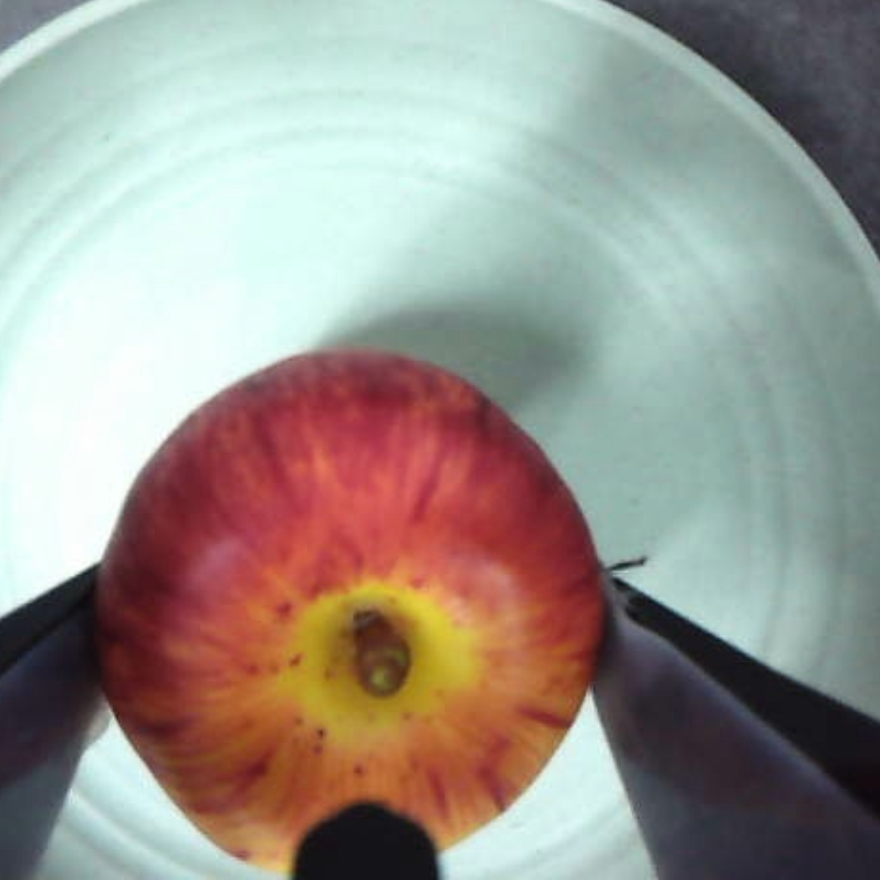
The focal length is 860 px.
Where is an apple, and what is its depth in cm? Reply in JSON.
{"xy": [352, 604], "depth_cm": 10.2}
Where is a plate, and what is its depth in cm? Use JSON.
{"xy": [233, 168], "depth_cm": 16.0}
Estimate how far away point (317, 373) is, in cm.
10.7
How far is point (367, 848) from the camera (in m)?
0.066
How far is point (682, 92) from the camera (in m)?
0.137
